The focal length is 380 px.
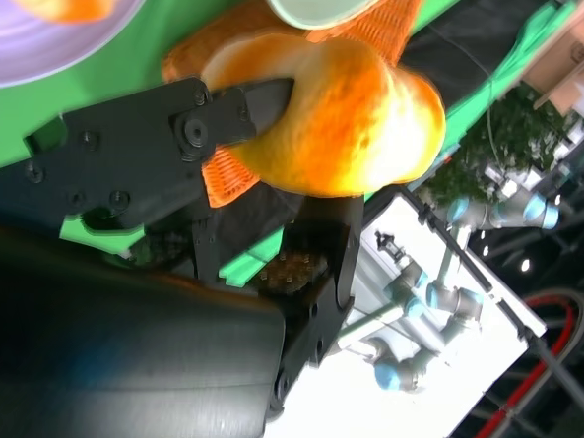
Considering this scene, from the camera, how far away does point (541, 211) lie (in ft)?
4.027

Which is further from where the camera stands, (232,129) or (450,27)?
(450,27)

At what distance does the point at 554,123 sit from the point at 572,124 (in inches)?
8.45

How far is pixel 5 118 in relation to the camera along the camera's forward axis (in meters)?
0.264

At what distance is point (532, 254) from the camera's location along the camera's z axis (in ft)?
18.857

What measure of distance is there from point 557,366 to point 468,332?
904 mm

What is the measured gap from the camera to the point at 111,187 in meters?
0.073

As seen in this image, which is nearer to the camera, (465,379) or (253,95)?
(253,95)

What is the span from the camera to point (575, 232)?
5533mm

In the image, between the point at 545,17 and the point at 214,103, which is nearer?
the point at 214,103

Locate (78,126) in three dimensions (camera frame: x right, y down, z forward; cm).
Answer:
(-3.8, -1.7, 6.7)

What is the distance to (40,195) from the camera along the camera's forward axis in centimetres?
6.5

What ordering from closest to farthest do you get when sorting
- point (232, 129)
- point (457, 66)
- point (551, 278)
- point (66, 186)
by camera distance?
point (66, 186) → point (232, 129) → point (457, 66) → point (551, 278)

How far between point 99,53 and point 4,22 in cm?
6.4

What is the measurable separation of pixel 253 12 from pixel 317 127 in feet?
0.933

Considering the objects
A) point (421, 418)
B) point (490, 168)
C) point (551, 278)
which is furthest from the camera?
point (551, 278)

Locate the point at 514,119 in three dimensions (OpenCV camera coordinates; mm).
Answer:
(2724, -1219, 4630)

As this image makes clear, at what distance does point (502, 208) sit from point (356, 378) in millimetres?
1209

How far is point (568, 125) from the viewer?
463.0cm

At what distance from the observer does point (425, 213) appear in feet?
3.006

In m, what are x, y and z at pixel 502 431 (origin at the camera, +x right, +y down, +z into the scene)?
(2.260, 2.283, 4.094)

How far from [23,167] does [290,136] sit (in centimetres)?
6.2

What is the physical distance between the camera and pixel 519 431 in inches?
163.25
